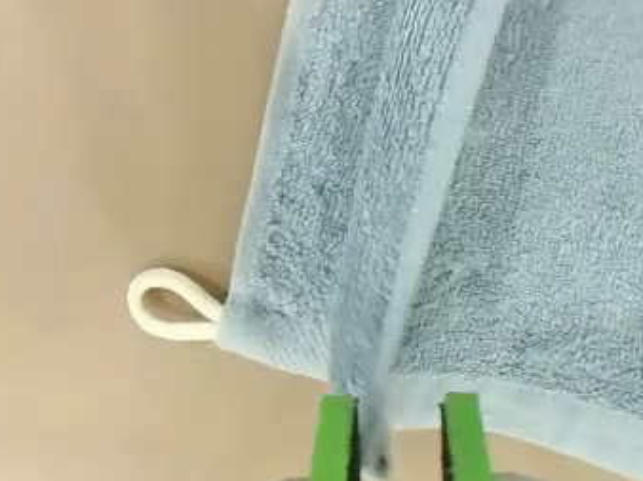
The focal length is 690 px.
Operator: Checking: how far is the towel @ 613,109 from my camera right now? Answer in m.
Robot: Looks like 0.172 meters.
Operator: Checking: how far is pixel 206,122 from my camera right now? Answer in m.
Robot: Looks like 0.193 meters.
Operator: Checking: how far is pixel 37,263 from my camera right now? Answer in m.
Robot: Looks like 0.218 meters.
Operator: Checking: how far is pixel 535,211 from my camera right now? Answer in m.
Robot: Looks like 0.185 meters.
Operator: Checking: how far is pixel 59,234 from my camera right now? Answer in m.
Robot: Looks like 0.213 meters.
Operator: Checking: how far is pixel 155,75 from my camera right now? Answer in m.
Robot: Looks like 0.191 meters.
